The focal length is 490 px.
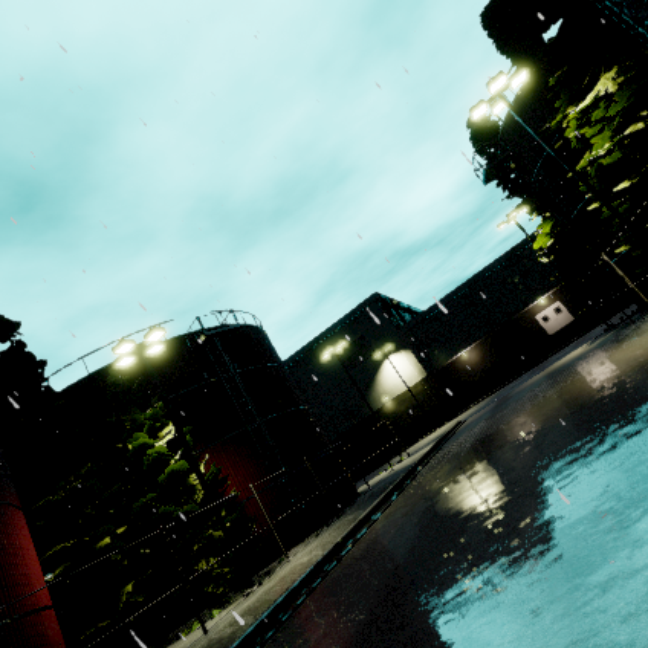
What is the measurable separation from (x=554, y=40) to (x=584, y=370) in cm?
1237

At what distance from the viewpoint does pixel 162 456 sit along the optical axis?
20363 millimetres

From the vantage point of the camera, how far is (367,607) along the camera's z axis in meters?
7.58

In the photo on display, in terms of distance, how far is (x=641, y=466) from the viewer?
5.92 metres

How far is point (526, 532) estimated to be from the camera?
6.28m

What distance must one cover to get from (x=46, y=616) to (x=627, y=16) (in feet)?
72.9

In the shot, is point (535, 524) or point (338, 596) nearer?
point (535, 524)

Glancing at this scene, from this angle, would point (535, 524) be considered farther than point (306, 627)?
No

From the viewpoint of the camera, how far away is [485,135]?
3552 cm

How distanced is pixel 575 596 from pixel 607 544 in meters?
0.74

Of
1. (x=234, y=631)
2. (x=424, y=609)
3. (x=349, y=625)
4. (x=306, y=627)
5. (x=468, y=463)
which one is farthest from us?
(x=468, y=463)

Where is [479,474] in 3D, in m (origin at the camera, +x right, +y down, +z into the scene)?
(3.68, 3.49, 12.26)

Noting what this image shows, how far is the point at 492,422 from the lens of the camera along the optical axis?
22.9 metres

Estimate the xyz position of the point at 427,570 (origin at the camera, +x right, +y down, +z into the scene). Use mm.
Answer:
(1446, 3431, 7417)

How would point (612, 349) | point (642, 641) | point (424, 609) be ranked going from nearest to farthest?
point (642, 641) → point (424, 609) → point (612, 349)

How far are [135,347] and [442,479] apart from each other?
41.4ft

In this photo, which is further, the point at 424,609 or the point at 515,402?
the point at 515,402

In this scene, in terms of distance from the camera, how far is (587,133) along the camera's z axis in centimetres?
1735

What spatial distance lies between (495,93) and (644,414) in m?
14.5

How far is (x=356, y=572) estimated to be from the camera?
1044cm

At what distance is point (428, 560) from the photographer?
7.90m

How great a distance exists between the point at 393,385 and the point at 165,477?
3884 centimetres

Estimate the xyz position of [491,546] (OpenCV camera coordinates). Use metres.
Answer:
(2.11, 2.77, 6.63)
